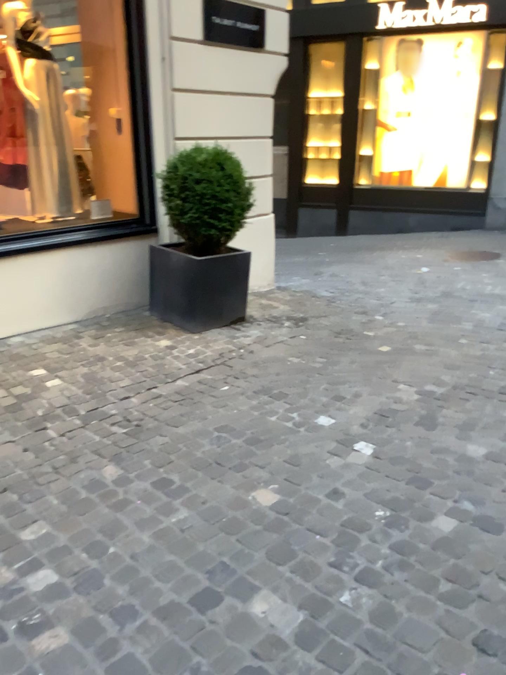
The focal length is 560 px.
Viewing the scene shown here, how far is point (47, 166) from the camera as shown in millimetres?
4387

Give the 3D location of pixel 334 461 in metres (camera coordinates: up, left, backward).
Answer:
(-0.59, -0.37, -2.48)

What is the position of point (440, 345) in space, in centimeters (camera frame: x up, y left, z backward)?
(-11, -138, -407)

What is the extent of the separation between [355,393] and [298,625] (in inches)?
70.7

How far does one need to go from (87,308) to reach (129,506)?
2.61 metres

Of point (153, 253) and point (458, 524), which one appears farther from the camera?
point (153, 253)

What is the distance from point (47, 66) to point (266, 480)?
365 cm

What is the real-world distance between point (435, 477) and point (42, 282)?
3126mm

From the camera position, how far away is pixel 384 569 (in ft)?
5.88

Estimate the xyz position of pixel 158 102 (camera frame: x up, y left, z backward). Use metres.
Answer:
(1.86, 0.77, -4.55)

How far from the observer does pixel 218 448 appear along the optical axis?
2625 millimetres

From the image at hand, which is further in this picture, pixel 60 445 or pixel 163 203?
pixel 163 203

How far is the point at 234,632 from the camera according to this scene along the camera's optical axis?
61.6 inches

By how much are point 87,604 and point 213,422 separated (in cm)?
131

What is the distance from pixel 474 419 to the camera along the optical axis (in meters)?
2.84

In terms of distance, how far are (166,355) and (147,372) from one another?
1.00 ft

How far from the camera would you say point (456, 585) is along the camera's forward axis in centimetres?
171

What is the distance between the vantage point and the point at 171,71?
4535mm

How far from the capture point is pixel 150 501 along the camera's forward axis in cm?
221

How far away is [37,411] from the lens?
3.07 metres

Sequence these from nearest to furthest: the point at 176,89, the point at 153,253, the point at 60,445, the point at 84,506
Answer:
the point at 84,506
the point at 60,445
the point at 153,253
the point at 176,89

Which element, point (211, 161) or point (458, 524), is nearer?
point (458, 524)

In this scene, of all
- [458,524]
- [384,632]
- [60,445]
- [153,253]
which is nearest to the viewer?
[384,632]
